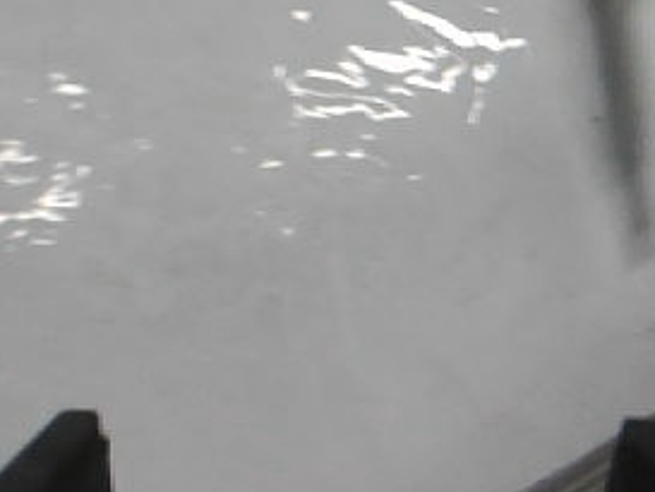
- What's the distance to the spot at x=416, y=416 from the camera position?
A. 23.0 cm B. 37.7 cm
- A
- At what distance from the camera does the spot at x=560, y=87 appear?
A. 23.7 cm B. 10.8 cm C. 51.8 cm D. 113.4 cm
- A
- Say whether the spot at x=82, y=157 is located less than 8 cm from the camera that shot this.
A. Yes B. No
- B
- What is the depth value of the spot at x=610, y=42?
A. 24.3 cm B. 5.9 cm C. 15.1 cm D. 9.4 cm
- A
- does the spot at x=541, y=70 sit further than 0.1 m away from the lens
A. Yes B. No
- A
